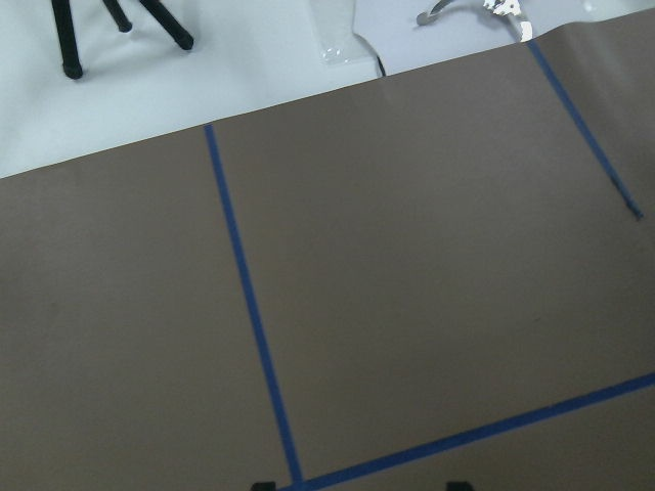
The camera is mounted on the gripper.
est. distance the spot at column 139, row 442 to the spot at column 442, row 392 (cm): 28.0
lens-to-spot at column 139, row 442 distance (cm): 43.3
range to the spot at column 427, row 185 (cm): 50.7
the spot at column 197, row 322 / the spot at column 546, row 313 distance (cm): 33.7
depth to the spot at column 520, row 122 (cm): 52.9
